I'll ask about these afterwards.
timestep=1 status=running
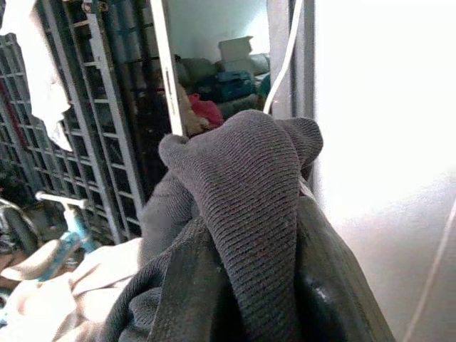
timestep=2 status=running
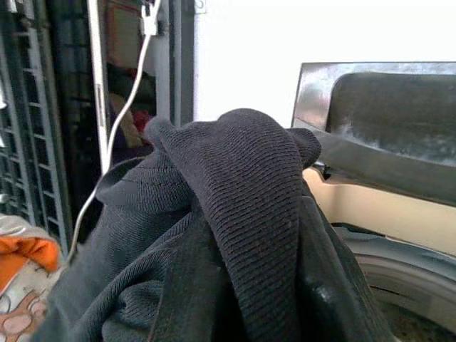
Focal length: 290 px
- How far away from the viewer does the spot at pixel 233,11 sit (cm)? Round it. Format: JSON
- {"result_cm": 63}
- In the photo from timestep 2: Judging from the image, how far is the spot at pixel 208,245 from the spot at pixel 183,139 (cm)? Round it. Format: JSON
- {"result_cm": 3}
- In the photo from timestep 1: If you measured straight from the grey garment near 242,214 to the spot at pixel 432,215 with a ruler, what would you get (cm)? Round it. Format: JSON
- {"result_cm": 62}
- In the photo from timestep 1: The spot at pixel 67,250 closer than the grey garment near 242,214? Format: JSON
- {"result": false}
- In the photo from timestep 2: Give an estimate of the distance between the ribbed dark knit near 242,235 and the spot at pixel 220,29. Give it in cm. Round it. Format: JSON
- {"result_cm": 68}
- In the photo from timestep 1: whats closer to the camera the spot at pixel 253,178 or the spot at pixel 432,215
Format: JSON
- {"result": "spot at pixel 253,178"}
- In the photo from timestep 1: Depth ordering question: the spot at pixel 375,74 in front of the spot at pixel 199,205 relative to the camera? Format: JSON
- {"result": false}
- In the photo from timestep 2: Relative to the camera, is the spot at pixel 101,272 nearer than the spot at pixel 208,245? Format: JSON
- {"result": false}
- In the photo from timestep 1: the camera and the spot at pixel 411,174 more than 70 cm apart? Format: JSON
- {"result": false}
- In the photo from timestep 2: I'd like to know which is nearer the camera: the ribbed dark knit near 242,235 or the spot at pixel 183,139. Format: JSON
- {"result": "ribbed dark knit near 242,235"}
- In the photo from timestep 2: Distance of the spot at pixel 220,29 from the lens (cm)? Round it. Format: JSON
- {"result_cm": 66}
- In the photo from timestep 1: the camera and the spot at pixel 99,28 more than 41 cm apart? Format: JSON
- {"result": true}
